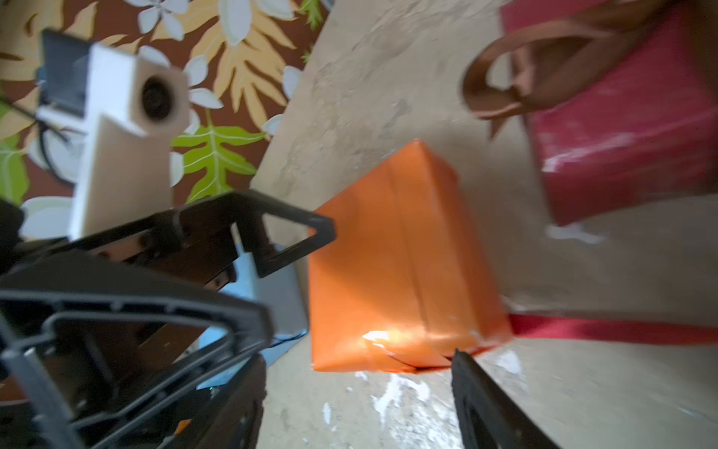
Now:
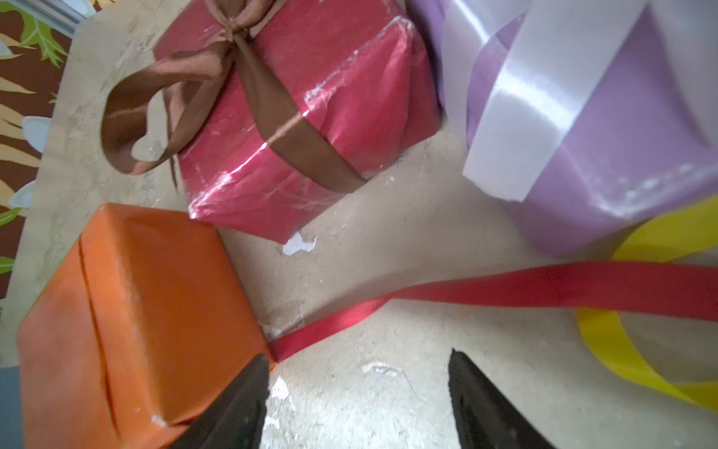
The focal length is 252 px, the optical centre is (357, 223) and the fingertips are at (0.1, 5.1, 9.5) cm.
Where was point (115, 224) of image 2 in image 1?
[429, 160]
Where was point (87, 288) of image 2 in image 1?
[397, 203]
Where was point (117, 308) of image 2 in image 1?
[433, 229]
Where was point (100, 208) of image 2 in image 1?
[413, 142]
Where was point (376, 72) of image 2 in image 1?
out of view
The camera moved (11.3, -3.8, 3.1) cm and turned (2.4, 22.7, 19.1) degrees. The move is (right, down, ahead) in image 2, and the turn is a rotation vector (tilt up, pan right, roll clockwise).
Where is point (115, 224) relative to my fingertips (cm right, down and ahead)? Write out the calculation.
Match in image 1: (429, 160)
Lens distortion: small
Without the rotation = (429, 160) rotated by (-2.4, -22.7, -19.1) degrees = (307, 169)
Shift in x = 307 - 115 = 192 px
Pixels from centre = 307 - 357 = -50 px
Depth = (focal length · move right - pixels from centre · move ahead) / shift = (252 · 11.3 - (-50) · 3.1) / 192 = (2847.6 - (-155)) / 192 = 3002.6 / 192 = 15.6 cm
Right of the camera = (x - centre x) · depth / focal length = (115 - 357) · 15.6 / 252 = -15.0 cm
Down from the camera = (y - centre y) · depth / focal length = (224 - 223) · 15.6 / 252 = 0.1 cm
Offset = (right, down, depth) - fingertips = (-15.0, 0.1, 15.6) - (0.1, 5.1, 9.5) = (-15.1, -5.0, 6.1) cm
If I closed now, would that point be between the fingertips? no
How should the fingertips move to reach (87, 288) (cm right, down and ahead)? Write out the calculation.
Match in image 1: (397, 203)
Lens distortion: small
Without the rotation = (397, 203) rotated by (-2.4, -22.7, -19.1) degrees = (290, 218)
Shift in x = 290 - 87 = 203 px
Pixels from centre = 290 - 357 = -67 px
Depth = (focal length · move right - pixels from centre · move ahead) / shift = (252 · 11.3 - (-67) · 3.1) / 203 = (2847.6 - (-207.7)) / 203 = 3055.3 / 203 = 15.1 cm
Right of the camera ≈ -16.2 cm
Down from the camera ≈ 3.6 cm
Offset = (right, down, depth) - fingertips = (-16.2, 3.6, 15.1) - (0.1, 5.1, 9.5) = (-16.3, -1.5, 5.6) cm
If I closed now, would that point be between the fingertips? no
